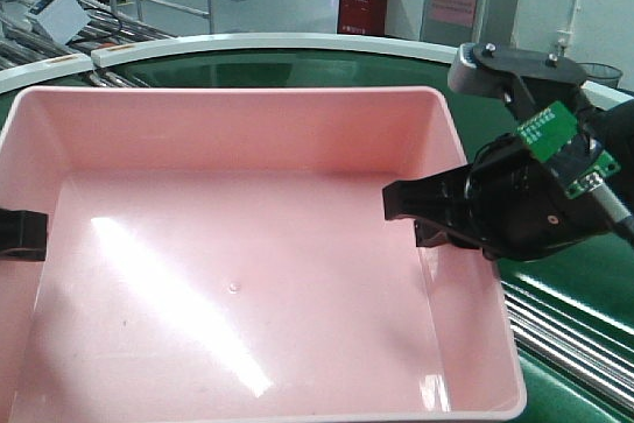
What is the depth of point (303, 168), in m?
0.509
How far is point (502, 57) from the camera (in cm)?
34.2
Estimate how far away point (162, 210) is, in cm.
48.1
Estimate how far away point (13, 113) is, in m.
0.417
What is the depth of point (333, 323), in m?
0.427
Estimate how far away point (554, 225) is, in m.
0.300
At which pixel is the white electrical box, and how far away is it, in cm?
(56, 13), 196.9 cm
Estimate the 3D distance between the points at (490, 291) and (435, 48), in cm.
141.3
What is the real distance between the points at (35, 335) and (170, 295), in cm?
10.0
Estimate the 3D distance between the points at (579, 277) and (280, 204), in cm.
54.8
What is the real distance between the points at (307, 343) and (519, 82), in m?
0.230
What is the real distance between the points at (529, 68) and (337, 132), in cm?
17.0
